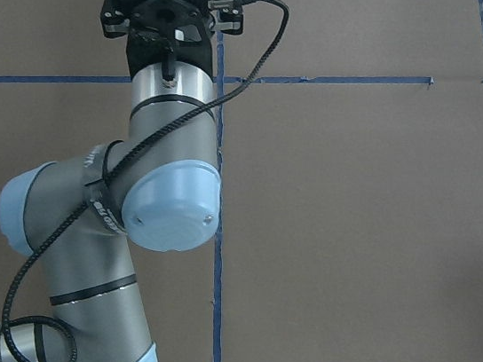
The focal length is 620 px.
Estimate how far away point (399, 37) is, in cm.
92.7
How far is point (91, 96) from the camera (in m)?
0.889
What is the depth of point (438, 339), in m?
0.771
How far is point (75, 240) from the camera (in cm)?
51.0
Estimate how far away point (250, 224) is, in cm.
82.3
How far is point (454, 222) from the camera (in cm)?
82.6
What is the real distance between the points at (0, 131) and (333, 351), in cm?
53.5
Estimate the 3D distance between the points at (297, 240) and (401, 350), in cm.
18.5
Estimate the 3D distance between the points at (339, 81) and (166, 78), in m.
0.432
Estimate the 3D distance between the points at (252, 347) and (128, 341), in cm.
29.0
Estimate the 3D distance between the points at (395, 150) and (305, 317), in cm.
26.2
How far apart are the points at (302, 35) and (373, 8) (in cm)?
11.9
